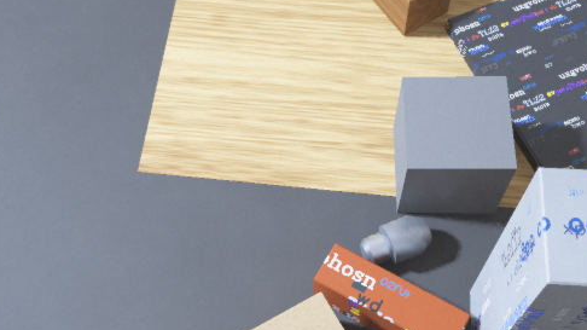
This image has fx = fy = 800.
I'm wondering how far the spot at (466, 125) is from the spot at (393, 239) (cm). 7 cm
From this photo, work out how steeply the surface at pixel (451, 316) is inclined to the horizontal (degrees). 0 degrees
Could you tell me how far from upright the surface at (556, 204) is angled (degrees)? 90 degrees
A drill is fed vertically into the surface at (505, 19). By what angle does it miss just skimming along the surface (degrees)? 90 degrees
